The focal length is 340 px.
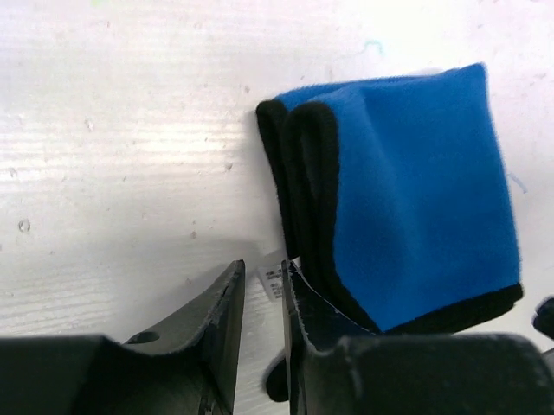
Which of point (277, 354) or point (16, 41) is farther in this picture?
point (277, 354)

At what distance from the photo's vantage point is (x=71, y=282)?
0.135m

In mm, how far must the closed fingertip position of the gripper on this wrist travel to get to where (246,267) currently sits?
19

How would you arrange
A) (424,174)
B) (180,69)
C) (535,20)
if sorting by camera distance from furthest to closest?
(535,20) > (424,174) > (180,69)

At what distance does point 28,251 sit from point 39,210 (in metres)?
0.016

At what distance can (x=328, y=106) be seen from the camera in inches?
5.33

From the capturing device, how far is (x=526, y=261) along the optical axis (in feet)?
0.822

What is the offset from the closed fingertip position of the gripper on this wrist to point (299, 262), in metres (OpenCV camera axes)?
(0.016, 0.001, 0.015)

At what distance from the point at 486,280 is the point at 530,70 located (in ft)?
0.570

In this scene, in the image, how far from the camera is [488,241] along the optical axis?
19.6 cm

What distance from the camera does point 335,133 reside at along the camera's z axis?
13.5 cm

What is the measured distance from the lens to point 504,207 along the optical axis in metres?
0.198

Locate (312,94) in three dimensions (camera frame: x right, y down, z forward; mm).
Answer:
(15, -56, 164)

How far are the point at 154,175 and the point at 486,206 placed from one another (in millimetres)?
182

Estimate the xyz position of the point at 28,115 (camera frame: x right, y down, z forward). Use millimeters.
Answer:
(-99, -37, 130)

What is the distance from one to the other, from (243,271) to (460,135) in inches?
5.47

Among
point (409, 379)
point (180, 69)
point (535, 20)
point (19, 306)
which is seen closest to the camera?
point (409, 379)

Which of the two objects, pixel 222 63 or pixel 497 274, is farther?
pixel 497 274

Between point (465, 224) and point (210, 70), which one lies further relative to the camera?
point (465, 224)

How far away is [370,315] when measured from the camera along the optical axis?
0.547ft

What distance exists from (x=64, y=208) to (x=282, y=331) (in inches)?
4.47

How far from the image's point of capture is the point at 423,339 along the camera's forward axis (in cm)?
3.4

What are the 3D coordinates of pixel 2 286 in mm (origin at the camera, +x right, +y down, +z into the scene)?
(-106, 29, 126)

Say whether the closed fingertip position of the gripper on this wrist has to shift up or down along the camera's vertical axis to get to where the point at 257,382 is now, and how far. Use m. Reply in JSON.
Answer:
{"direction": "down", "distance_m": 0.061}

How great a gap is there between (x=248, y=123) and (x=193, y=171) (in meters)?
0.036

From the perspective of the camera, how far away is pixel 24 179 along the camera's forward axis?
129 mm

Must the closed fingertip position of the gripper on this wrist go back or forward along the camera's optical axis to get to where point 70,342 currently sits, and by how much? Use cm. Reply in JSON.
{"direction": "back", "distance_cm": 11.5}
